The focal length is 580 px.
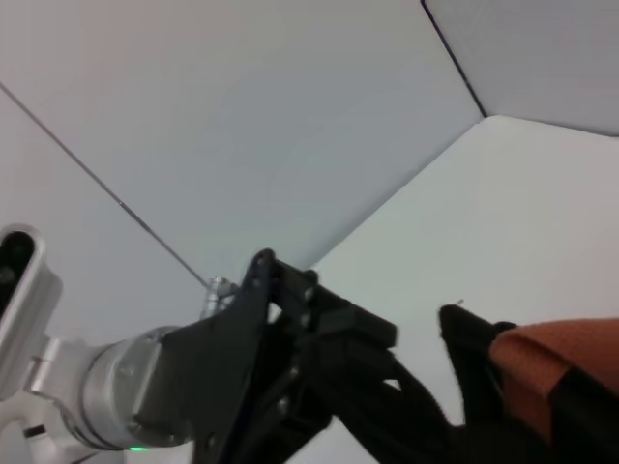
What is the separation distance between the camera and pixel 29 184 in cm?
59.9

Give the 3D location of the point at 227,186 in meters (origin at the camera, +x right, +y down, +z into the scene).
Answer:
(-0.101, -0.054, 0.670)

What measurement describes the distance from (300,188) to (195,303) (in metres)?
0.188

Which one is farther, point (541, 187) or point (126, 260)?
point (126, 260)

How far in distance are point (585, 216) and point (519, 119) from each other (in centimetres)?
20.8

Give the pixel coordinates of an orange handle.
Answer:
(547, 372)

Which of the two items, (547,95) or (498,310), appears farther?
(547,95)

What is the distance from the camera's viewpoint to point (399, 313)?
0.564 metres

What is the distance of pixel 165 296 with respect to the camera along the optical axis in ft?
2.273

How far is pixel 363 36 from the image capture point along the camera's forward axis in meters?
0.663

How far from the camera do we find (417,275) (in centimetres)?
58.8

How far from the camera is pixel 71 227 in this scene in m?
0.628

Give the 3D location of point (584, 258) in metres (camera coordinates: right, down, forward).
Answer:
(0.216, 0.020, 0.476)

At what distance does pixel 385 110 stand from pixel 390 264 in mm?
195

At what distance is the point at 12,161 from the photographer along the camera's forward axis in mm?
586

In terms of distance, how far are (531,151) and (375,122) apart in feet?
0.598

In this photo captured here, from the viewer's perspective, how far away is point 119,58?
58.6cm

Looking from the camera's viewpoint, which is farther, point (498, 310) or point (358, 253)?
point (358, 253)
